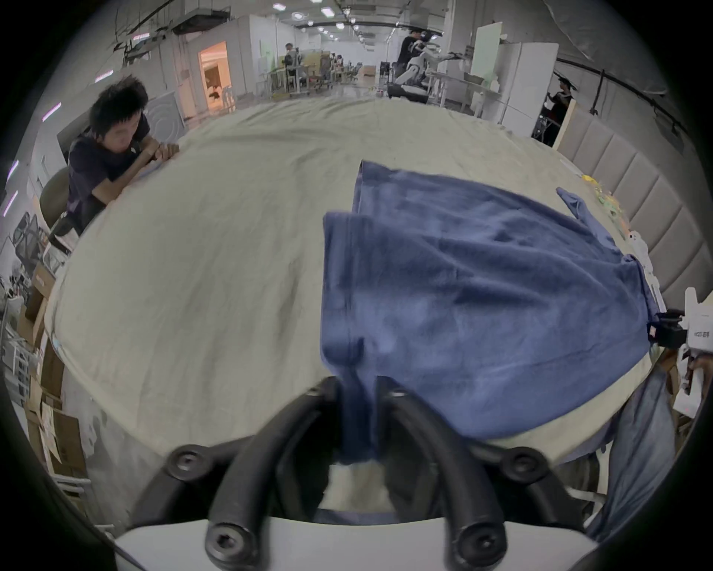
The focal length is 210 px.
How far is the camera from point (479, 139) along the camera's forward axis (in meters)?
0.424

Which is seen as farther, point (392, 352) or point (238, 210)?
point (238, 210)

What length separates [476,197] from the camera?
0.262 m

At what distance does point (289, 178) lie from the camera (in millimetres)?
243

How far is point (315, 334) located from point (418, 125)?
549 mm

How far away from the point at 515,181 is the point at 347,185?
328mm

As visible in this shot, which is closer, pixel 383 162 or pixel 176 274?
pixel 176 274

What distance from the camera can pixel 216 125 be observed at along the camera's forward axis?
1.667 ft

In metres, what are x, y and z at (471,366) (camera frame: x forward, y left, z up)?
(0.141, -0.089, -0.062)

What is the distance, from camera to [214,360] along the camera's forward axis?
4.80 inches

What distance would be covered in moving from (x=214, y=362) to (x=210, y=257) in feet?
0.338

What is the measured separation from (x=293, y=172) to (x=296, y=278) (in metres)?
0.180

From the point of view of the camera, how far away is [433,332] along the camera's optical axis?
154mm

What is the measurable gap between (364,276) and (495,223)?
0.651 feet

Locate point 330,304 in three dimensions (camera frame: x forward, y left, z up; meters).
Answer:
(0.159, 0.020, -0.014)

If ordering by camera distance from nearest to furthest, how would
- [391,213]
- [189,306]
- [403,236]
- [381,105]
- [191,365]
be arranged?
[191,365], [189,306], [403,236], [391,213], [381,105]

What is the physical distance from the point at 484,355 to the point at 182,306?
0.257 m

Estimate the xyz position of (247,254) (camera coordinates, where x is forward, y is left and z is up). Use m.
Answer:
(0.173, 0.098, 0.028)

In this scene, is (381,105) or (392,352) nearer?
(392,352)

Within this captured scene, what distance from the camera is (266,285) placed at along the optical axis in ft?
0.512

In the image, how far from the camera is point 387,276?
0.178 m

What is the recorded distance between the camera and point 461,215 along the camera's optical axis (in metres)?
0.234

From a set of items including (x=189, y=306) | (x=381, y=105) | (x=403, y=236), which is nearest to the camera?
(x=189, y=306)
